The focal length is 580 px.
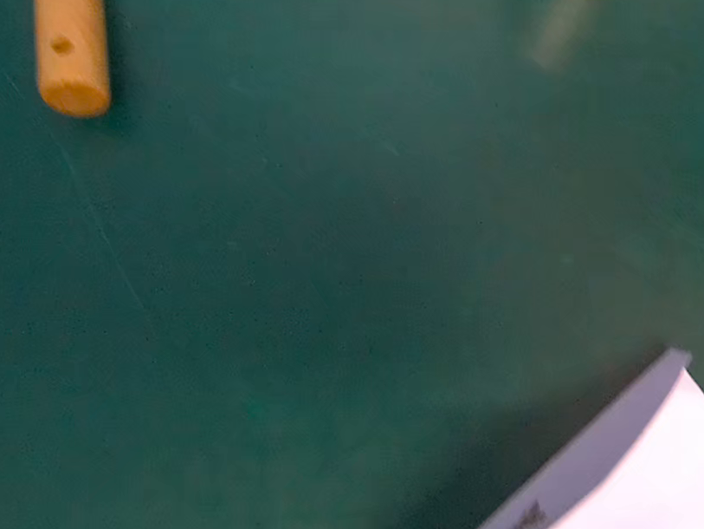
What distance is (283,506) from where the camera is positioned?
0.24m

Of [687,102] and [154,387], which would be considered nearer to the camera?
[154,387]

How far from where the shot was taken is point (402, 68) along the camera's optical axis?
0.929ft

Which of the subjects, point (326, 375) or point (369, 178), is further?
point (369, 178)

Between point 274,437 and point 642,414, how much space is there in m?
0.15

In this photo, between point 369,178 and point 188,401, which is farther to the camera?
point 369,178

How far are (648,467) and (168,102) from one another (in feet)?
0.83

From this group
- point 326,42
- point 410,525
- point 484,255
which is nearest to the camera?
point 410,525

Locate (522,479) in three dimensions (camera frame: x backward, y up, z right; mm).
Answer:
(-237, -83, 71)

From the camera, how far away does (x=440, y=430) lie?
0.795 ft

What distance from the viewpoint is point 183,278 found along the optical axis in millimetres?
260

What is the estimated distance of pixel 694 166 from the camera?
0.884ft

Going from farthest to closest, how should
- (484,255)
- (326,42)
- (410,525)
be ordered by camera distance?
(326,42), (484,255), (410,525)

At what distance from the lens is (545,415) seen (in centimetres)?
24.2

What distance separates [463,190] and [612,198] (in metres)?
0.08

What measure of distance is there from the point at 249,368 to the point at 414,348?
0.209 feet

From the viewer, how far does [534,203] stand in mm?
266

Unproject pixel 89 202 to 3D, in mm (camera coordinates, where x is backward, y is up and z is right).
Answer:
(-268, 24, -97)

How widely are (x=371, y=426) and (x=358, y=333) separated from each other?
35mm

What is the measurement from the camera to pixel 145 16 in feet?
0.95

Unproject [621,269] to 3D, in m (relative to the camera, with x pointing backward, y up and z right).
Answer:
(-0.257, -0.004, 0.128)

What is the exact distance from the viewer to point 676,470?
234 mm
